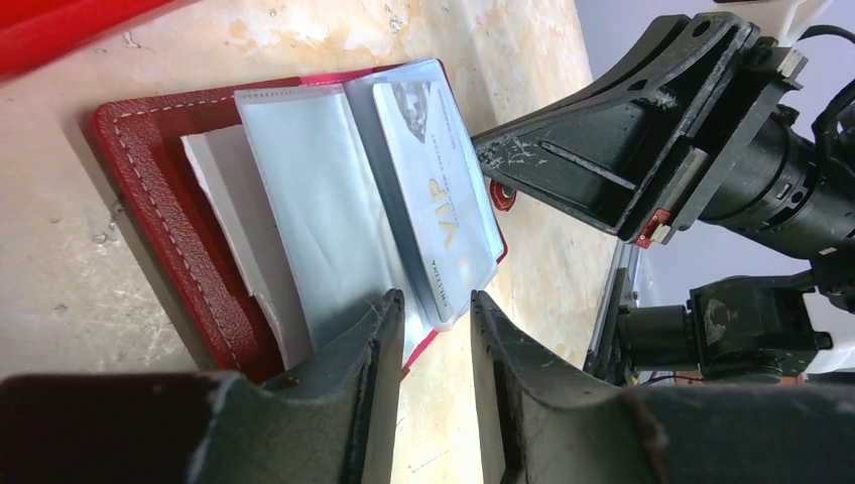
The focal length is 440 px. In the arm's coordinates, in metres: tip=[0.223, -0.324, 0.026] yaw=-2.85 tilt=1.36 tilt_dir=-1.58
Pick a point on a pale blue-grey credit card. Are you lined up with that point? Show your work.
Pale blue-grey credit card: pixel (440, 217)
Where the gripper would land, going straight down: (394, 304)
Offset right in the picture ≈ 0.007 m
Offset up in the picture ≈ 0.032 m
Picture right, in the arm's axes = (cos(yaw), sin(yaw)) = (cos(-2.85), sin(-2.85)) = (-0.958, -0.287)
Picture up, in the arm's axes = (-sin(yaw), cos(yaw)) = (0.287, -0.958)
Move = offset right × picture right + offset up × picture up = 0.007 × (-0.958, -0.287) + 0.032 × (0.287, -0.958) = (0.002, -0.033) m
Goal = tip + move = (0.223, -0.324) + (0.002, -0.033) = (0.225, -0.357) m
Length of the move = √(0.002² + (-0.033)²) = 0.033 m
Lined up (within 0.02 m)? 0.033 ≥ 0.02, so no
